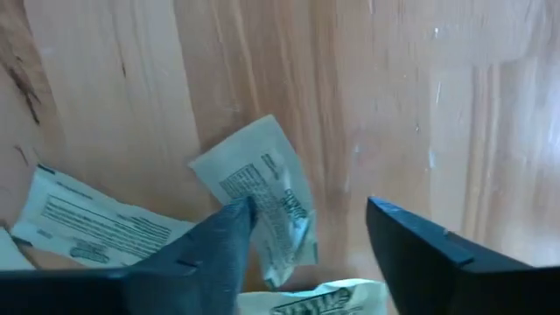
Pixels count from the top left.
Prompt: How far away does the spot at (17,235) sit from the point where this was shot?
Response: around 9.7 centimetres

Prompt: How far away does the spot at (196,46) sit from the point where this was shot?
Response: around 9.2 centimetres

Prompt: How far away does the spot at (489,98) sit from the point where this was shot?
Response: around 10.8 centimetres

